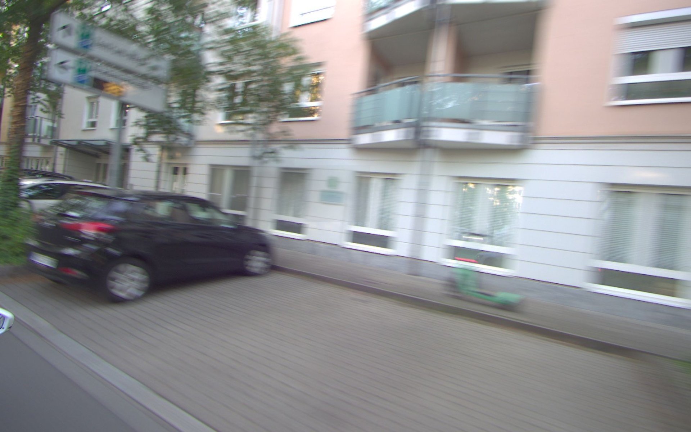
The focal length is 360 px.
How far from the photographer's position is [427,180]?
27.8 feet

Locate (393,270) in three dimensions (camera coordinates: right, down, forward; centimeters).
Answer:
(115, 107, 879)

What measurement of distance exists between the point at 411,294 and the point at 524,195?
3.33 meters

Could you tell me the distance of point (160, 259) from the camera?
5.04m

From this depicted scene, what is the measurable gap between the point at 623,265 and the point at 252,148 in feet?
33.2

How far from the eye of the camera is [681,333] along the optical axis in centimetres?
578

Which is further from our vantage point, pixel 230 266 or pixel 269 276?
pixel 269 276

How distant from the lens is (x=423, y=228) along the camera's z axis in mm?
8529

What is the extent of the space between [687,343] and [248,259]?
22.9ft

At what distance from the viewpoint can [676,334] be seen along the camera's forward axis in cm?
565

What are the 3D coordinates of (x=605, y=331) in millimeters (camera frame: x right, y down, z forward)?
(3799, 1494, 5210)

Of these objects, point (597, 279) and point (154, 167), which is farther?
point (154, 167)

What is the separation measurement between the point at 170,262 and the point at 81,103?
18.6 metres

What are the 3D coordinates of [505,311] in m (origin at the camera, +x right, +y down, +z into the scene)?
(2.57, 1.34, 5.78)

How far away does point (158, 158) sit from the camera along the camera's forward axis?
14428 millimetres

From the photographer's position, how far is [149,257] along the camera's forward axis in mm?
4945

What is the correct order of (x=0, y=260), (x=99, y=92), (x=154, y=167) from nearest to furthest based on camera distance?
(x=0, y=260)
(x=99, y=92)
(x=154, y=167)

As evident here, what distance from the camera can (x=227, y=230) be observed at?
247 inches

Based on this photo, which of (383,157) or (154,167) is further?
(154,167)

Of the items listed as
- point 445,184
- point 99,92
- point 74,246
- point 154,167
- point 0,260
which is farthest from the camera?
point 154,167

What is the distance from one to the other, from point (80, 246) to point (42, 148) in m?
22.4

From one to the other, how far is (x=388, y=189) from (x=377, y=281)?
2.94 meters

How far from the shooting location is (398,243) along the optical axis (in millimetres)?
8844
